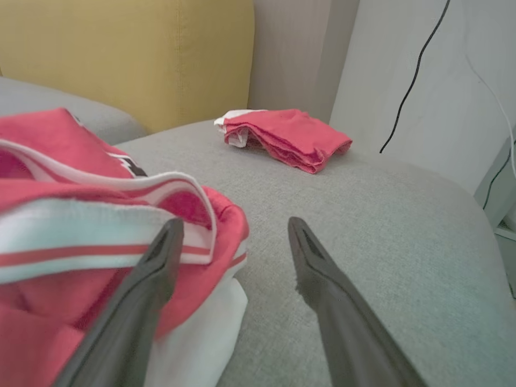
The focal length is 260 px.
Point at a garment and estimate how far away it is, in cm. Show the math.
Location: (299, 140)
Opposite edges: (226, 113), (334, 152)
Span in pixels = sqrt((334 - 226)**2 + (152 - 113)**2) = 115 px
Real span ~ 15.1 cm
Distance = focal length * real span / span in pixels = 260 * 15.1 / 115 = 34.1 cm
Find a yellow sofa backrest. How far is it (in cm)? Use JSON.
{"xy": [151, 57], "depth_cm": 56.4}
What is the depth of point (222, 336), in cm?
12.6
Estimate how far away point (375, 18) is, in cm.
75.5
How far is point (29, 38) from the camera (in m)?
0.833
